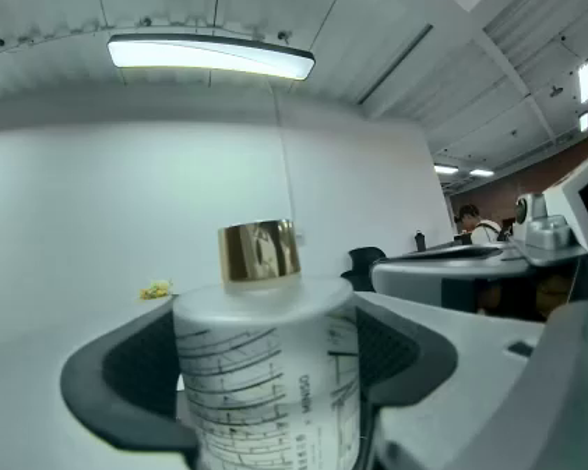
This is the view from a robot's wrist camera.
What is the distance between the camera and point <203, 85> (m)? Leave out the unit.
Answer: 1.43
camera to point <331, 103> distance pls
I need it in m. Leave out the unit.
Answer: 1.90
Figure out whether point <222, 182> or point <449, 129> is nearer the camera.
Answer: point <222, 182>
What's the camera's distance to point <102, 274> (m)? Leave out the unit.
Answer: 0.98
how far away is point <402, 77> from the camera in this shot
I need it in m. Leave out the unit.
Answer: 1.54
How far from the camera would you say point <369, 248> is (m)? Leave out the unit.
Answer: 1.53
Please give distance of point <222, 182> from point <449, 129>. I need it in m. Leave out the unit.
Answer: 3.62
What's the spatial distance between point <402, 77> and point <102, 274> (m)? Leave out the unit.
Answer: 2.84
